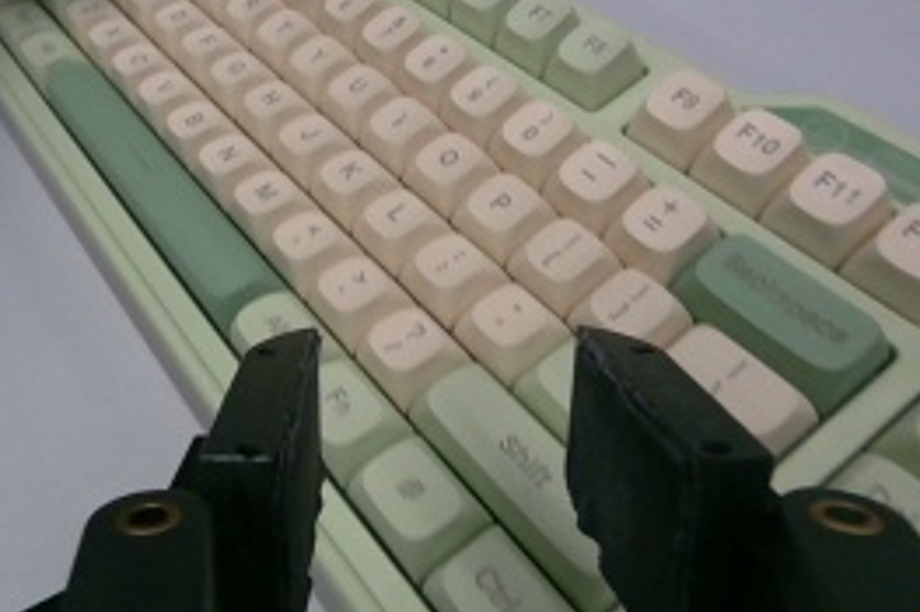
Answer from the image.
Q: As seen in the photo, which lies farther from the camera: the keyboard at x=369, y=148 or the Enter key at x=743, y=292?
A: The keyboard.
Q: For a two-finger grasp, how wide is the Enter key at x=743, y=292 in inches?
A: 0.7in.
Q: Okay, and how long is the Enter key at x=743, y=292 in inches?
A: 1.4in.
Q: Calculate the distance from the keyboard at x=369, y=148 to the Enter key at x=743, y=292. (in inches)
A: 3.7in.
